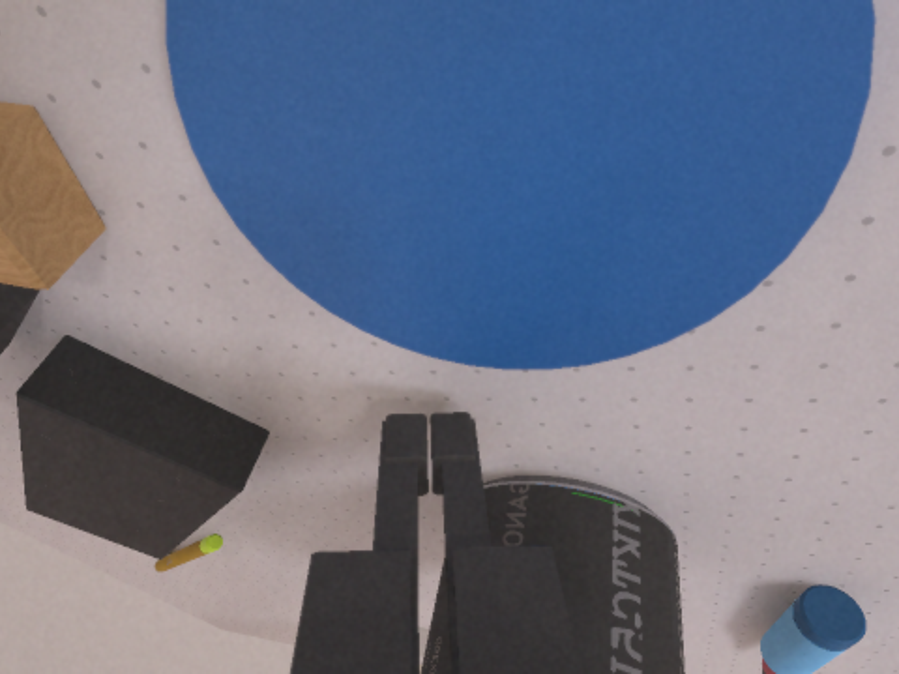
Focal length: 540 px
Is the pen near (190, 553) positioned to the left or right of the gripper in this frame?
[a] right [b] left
b
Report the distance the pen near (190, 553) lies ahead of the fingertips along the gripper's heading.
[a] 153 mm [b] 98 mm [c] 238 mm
b
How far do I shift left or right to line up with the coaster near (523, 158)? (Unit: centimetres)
1.4 cm to the right
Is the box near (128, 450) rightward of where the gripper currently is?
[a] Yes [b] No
b
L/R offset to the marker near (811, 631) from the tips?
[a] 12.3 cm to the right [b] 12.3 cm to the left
a
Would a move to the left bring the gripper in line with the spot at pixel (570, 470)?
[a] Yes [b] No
b
